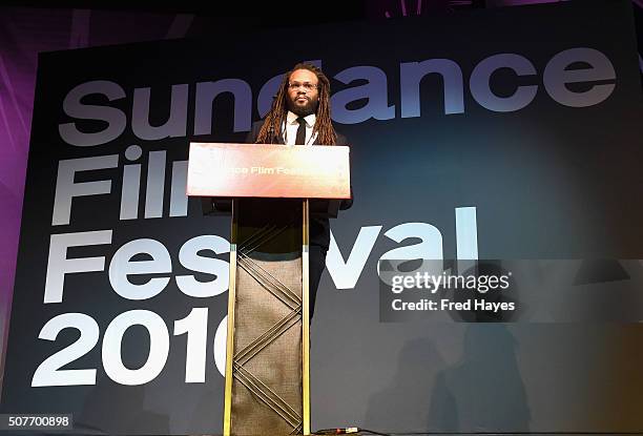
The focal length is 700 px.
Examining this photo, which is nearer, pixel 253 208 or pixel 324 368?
pixel 253 208

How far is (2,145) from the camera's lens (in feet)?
15.6

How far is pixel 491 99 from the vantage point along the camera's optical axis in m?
4.21

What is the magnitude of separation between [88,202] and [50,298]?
66 cm

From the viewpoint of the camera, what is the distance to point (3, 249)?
4527 mm

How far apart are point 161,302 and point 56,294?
694 mm

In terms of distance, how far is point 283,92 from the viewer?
285 cm

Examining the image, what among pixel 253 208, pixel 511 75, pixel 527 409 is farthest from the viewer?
pixel 511 75

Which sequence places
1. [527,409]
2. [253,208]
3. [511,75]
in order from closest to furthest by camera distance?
[253,208], [527,409], [511,75]

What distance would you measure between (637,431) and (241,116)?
9.60 ft

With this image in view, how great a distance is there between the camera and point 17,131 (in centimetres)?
478

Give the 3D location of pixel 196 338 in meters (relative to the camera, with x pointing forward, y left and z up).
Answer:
(4.12, 0.73, -0.71)

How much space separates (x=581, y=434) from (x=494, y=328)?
0.68 m

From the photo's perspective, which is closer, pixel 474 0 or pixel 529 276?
pixel 529 276

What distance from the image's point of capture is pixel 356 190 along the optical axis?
4211mm

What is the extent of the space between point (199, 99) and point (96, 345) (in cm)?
171

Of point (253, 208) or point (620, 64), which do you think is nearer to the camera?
point (253, 208)

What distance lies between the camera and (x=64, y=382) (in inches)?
163

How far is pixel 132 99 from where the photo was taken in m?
4.74

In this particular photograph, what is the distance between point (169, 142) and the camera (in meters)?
4.61

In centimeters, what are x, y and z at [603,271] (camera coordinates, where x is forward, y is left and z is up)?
(376, -152, -29)

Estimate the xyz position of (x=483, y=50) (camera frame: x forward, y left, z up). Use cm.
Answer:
(430, -100, 103)

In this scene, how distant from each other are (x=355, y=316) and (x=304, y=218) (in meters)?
1.67
